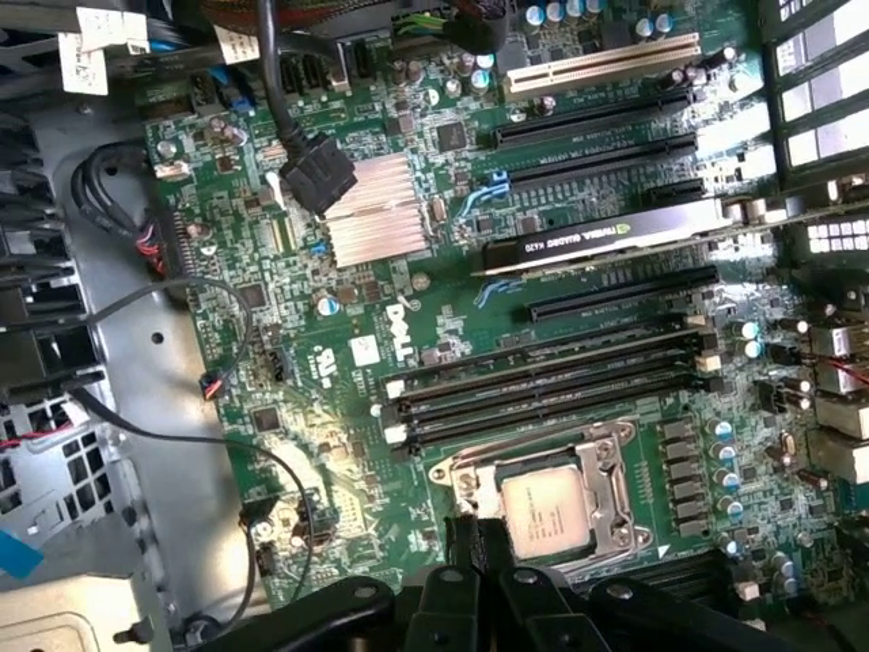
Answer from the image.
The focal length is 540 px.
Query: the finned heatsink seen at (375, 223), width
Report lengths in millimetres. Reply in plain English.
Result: Edge to edge, the finned heatsink seen at (375, 223) spans 42 millimeters.
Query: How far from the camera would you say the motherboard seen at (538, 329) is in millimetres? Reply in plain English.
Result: The camera is separated from the motherboard seen at (538, 329) by 258 millimeters.
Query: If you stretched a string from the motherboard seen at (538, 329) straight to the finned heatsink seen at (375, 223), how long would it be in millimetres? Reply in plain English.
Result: The real-world distance between the motherboard seen at (538, 329) and the finned heatsink seen at (375, 223) is approximately 92 millimeters.
